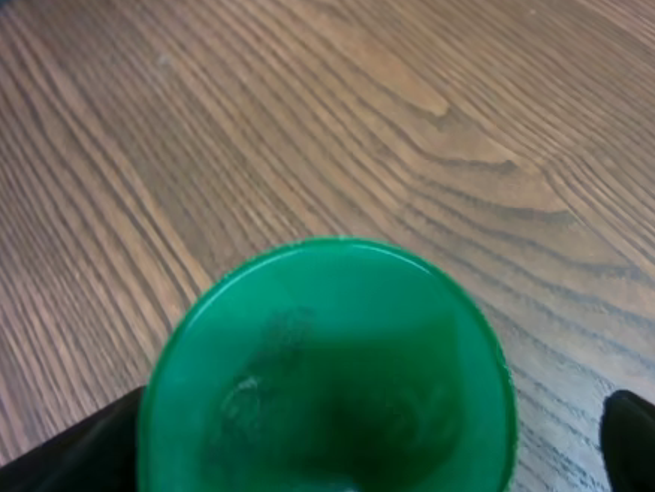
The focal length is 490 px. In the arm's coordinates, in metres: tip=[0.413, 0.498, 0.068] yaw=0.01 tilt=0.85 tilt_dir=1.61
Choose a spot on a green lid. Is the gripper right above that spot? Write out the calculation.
Green lid: at (329, 401)
Going straight down, the gripper lands at: (395, 413)
Error right in the picture ≈ -0.011 m
Error up in the picture ≈ 0.001 m
Picture right, in the arm's axes = (cos(yaw), sin(yaw)) = (cos(0.01), sin(0.01)) = (1.000, 0.010)
Picture up, in the arm's axes = (-sin(yaw), cos(yaw)) = (-0.010, 1.000)
Move = error right × picture right + error up × picture up = -0.011 × (1.000, 0.010) + 0.001 × (-0.010, 1.000) = (-0.011, 0.001) m
Goal = tip + move = (0.413, 0.498) + (-0.011, 0.001) = (0.402, 0.499) m
Length of the move = √((-0.011)² + 0.001²) = 0.011 m
Lined up (within 0.02 m)? 0.011 < 0.02, so yes
